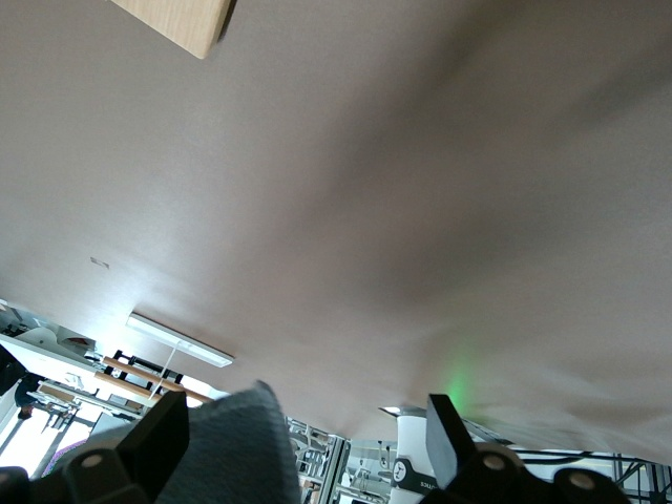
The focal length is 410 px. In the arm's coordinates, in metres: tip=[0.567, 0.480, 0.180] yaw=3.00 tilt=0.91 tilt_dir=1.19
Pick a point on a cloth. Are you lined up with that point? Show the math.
Cloth: at (236, 457)
Where the gripper would land if lowered straight down: (399, 120)
Offset right in the picture ≈ -0.023 m
Offset up in the picture ≈ -0.009 m
Picture right, in the arm's axes = (cos(yaw), sin(yaw)) = (cos(3.00), sin(3.00)) = (-0.990, 0.141)
Picture up, in the arm's axes = (-sin(yaw), cos(yaw)) = (-0.141, -0.990)
Move = offset right · picture right + offset up · picture up = -0.023 · (-0.990, 0.141) + (-0.009) · (-0.141, -0.990) = (0.024, 0.006) m
New position = tip + move = (0.567, 0.480) + (0.024, 0.006) = (0.591, 0.486) m
Length of the move = √(0.024² + 0.006²) = 0.025 m
Lined up (within 0.02 m)? 0.025 ≥ 0.02, so no
